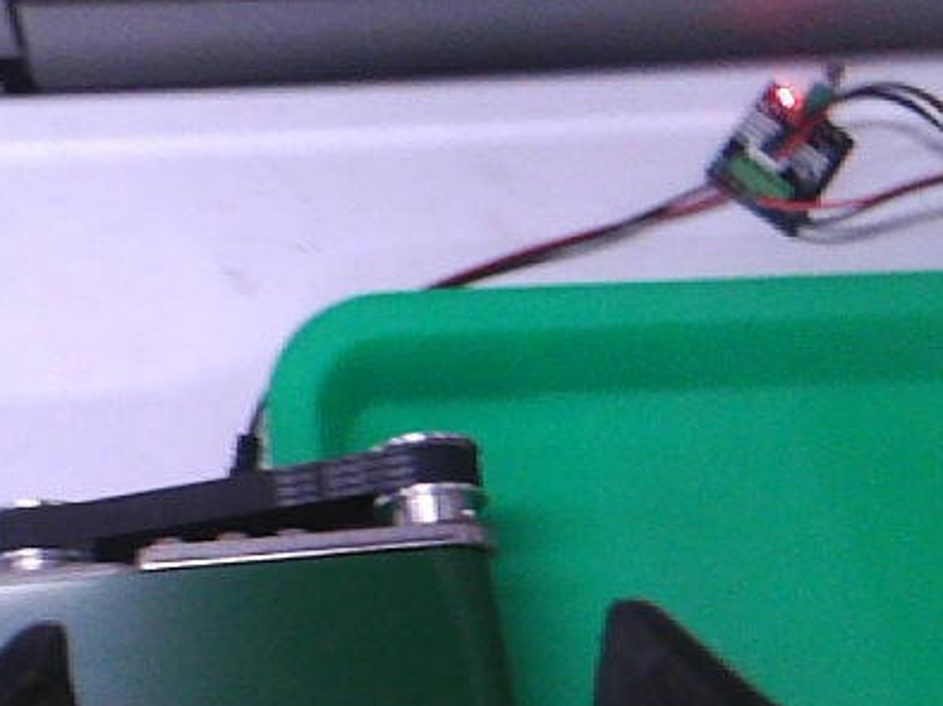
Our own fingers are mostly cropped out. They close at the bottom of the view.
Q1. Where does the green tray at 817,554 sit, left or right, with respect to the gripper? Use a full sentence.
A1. To bring the tool in line with the green tray at 817,554, nudge it right.

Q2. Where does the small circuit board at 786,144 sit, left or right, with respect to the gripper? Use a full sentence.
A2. To bring the tool in line with the small circuit board at 786,144, nudge it right.

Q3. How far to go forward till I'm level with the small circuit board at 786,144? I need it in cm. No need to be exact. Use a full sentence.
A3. The forward distance from the fingertips along the approach axis to the small circuit board at 786,144 is 30 cm.

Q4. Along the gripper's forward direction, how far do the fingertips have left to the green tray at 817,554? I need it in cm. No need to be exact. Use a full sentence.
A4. In the gripper's forward direction, the gap from the tips to the green tray at 817,554 measures 20 cm.

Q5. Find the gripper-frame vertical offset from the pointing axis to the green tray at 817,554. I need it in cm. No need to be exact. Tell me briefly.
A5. Move 10 cm down.

